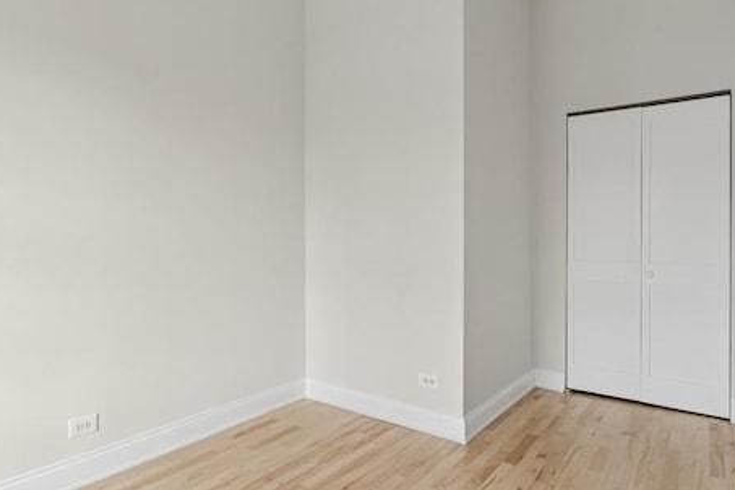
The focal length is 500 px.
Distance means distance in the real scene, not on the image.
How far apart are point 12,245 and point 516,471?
2.70 metres

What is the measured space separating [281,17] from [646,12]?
2608 mm

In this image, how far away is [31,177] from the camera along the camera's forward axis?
214cm

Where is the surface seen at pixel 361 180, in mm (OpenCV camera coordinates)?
(-58, -450, 3542)

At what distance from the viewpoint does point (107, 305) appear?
245 cm

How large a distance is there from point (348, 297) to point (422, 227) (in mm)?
768

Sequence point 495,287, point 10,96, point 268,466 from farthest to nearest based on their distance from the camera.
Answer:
1. point 495,287
2. point 268,466
3. point 10,96

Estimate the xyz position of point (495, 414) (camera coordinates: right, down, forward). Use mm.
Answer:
(844, 1140, 3508)

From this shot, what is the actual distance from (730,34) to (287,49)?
2943mm

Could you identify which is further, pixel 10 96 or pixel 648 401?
pixel 648 401

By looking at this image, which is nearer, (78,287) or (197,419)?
(78,287)

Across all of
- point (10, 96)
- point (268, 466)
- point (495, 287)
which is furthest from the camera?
point (495, 287)

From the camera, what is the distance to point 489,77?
347cm

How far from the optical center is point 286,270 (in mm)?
3624

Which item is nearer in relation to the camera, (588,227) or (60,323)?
(60,323)

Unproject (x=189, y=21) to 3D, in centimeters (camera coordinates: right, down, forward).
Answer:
(-105, -131, 285)

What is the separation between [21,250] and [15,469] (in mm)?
981

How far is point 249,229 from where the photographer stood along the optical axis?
330 centimetres

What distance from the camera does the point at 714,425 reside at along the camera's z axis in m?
3.48

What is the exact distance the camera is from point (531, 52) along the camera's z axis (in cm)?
424

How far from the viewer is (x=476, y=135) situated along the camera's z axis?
3.28 m

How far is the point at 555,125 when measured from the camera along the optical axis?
416cm

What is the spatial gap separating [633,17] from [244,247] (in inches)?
128
